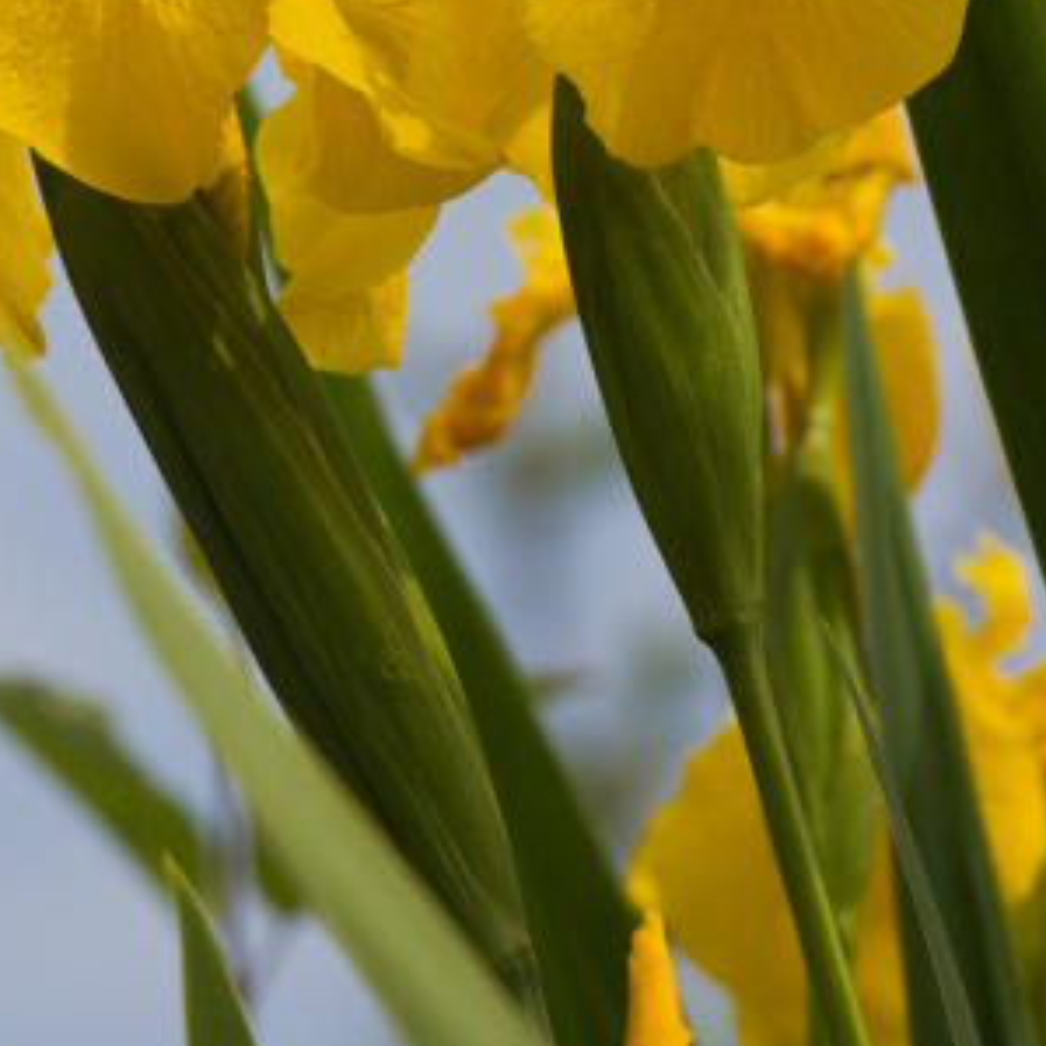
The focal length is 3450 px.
Operator: Give the depth of the spot at pixel (970, 145) relative to the camera.
Robot: Approximately 34.9 cm.
Operator: What's the distance to the spot at pixel (830, 285) from the camera position?
Robot: Approximately 42.6 cm.
Operator: What is the distance between the camera and the green sheath on bud at pixel (292, 540)?
Robot: Approximately 30.1 cm.
